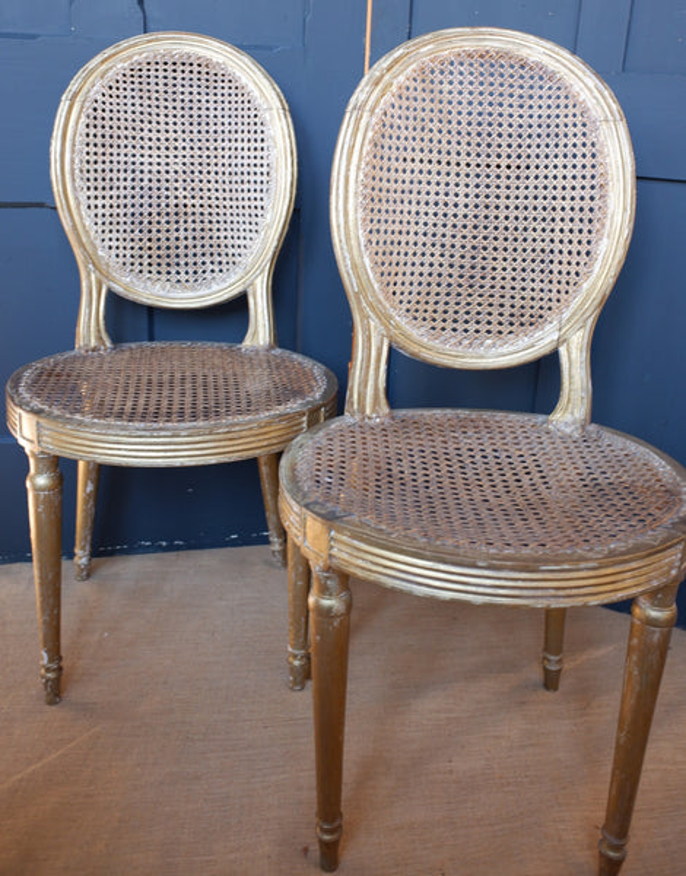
- From where this photo was taken, how far away is the woven cane mesh at (170, 384)? Answer in feet.
- approximately 5.7 ft
- Let me know the depth of the cane backrest panel at (480, 196). Answer in feet.
- approximately 5.5 ft
- Going by depth from the camera, is the chair leg foot at (330, 701) the nearer one relative to the point at (478, 218)? Return a boolean.
- true
- Farther one, the point at (136, 285) or the point at (327, 571)?
- the point at (136, 285)
